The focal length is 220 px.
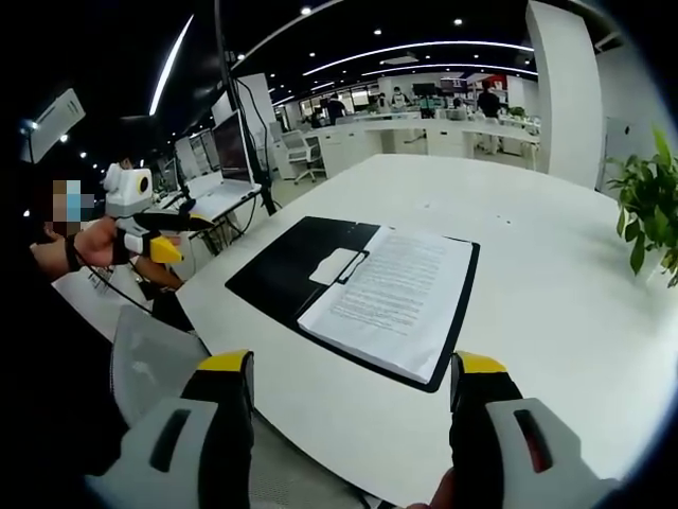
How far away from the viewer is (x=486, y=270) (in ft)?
1.15

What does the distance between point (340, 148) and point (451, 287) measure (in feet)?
9.07

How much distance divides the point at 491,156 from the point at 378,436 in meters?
4.68

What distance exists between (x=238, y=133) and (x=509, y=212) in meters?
0.77

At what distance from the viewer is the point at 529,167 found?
108.41 inches

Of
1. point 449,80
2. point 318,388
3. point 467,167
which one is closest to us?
point 318,388

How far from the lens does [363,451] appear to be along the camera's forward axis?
17.9cm

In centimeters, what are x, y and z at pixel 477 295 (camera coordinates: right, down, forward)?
(21.0, 5.9, 31.6)

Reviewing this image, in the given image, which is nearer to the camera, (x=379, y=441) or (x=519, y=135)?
(x=379, y=441)

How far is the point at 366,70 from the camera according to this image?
4.34m

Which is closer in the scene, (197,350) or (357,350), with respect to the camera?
(357,350)

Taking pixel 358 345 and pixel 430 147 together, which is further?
pixel 430 147

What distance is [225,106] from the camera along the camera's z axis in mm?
3135

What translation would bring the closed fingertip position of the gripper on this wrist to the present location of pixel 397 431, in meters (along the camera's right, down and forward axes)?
(0.053, 0.131, 0.066)

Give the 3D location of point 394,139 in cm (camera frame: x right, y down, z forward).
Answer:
(74.7, -189.2, 313.1)

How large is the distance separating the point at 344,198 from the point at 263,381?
589 millimetres

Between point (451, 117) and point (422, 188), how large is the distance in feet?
12.72

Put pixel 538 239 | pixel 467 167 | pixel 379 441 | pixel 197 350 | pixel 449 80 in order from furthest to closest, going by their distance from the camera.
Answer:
pixel 449 80 > pixel 467 167 > pixel 538 239 > pixel 197 350 > pixel 379 441

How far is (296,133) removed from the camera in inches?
115.60

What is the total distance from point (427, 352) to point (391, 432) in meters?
0.11

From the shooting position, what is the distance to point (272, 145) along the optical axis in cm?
335.3

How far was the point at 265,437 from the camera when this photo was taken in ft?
0.65

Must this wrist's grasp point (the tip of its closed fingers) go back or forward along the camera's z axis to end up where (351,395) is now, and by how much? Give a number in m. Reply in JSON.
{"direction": "forward", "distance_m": 0.115}

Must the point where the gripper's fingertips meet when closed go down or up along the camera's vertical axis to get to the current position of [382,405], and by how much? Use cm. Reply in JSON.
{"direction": "down", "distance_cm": 11.2}

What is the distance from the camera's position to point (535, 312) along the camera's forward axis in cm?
25.4

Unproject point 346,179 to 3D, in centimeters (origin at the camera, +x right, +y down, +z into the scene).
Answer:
(-0.2, -32.3, 87.3)

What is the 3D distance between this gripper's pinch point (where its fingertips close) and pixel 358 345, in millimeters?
169
